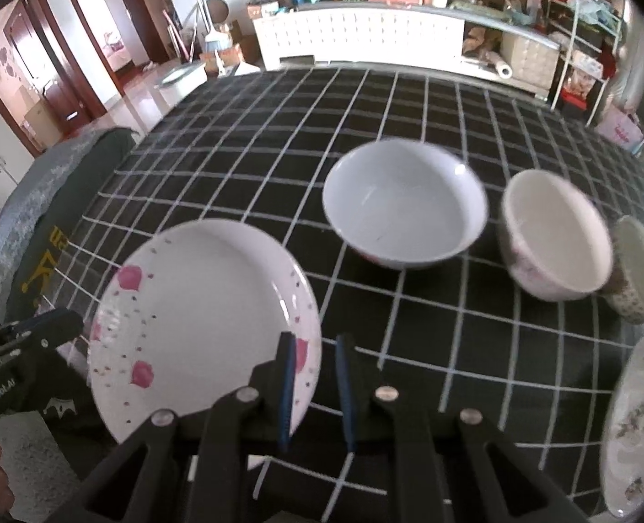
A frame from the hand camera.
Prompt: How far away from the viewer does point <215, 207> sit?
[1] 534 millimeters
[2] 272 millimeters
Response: [2] 272 millimeters

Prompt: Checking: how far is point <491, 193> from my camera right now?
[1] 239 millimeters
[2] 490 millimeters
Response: [1] 239 millimeters

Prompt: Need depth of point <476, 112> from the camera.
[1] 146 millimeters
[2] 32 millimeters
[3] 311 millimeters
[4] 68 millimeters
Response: [3] 311 millimeters

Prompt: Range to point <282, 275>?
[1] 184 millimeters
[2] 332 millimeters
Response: [1] 184 millimeters

